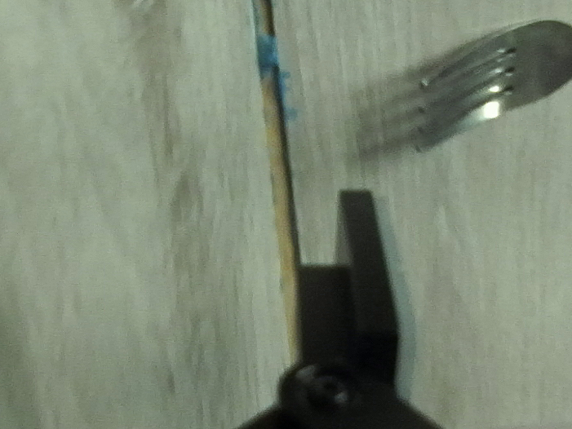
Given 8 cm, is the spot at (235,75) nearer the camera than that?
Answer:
No
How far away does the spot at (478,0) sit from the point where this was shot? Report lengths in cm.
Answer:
~21.4 cm
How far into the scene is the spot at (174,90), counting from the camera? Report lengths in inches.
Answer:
~7.2 in
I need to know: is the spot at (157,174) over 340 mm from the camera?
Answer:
No
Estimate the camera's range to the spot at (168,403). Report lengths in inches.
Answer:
~8.4 in
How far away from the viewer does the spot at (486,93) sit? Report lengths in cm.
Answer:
~22.6 cm
